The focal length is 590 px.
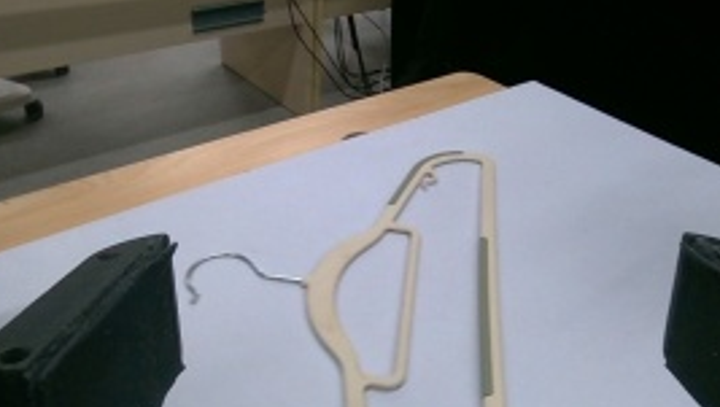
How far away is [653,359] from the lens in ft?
1.177

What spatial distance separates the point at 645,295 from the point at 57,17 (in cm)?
135.2

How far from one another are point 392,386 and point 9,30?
4.313 feet

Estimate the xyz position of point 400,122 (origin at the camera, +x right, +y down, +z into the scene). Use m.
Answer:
(0.041, -0.082, 0.603)

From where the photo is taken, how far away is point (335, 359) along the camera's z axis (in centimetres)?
34.3

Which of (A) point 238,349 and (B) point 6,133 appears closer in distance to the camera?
(A) point 238,349

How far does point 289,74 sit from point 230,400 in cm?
168.5

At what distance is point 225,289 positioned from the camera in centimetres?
38.7

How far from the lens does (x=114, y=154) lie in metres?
1.665

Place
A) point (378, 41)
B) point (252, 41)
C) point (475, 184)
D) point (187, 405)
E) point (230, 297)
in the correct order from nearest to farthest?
point (187, 405) < point (230, 297) < point (475, 184) < point (252, 41) < point (378, 41)

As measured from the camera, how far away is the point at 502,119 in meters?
0.626

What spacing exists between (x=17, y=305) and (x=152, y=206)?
126mm

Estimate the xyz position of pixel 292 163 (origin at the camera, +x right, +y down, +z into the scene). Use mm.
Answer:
(-60, -36, 526)

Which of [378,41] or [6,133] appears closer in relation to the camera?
[6,133]

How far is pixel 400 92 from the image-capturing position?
0.713 m

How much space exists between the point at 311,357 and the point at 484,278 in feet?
0.447

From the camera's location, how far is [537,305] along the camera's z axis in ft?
1.292

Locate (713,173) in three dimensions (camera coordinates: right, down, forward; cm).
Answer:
(33.8, -2.8, 55.8)

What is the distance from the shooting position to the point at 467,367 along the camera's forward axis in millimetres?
345

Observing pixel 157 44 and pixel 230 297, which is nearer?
pixel 230 297

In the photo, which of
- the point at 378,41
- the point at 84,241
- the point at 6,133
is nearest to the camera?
the point at 84,241

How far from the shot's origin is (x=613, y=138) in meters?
0.605

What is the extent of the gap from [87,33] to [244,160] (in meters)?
1.032
